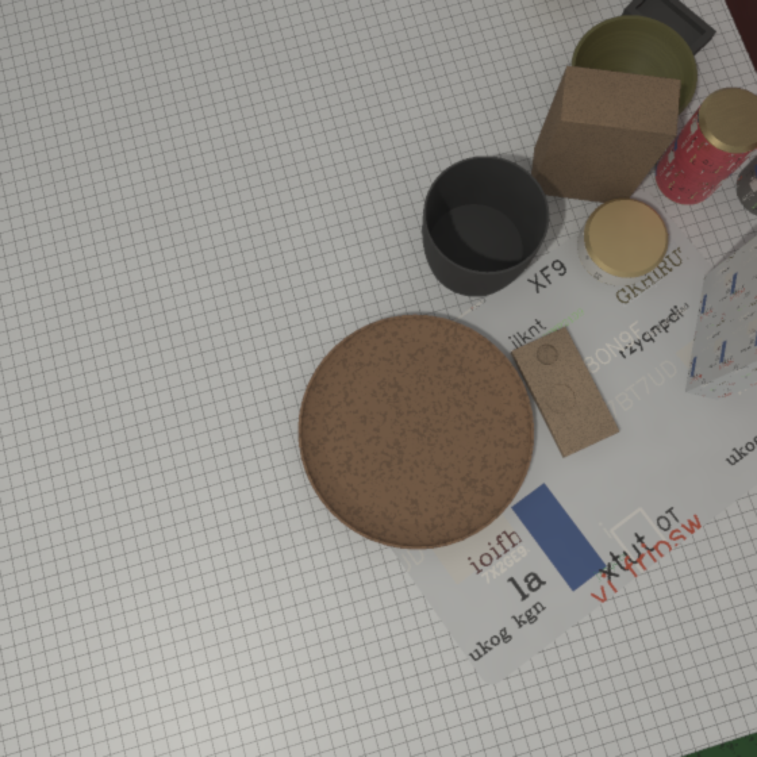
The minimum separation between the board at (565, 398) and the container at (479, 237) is 61 millimeters.
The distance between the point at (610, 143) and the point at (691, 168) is 107 millimeters.
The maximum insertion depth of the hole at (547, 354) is 6 millimeters.
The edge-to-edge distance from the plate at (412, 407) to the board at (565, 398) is 9 millimeters.
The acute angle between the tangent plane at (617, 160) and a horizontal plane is 90°.
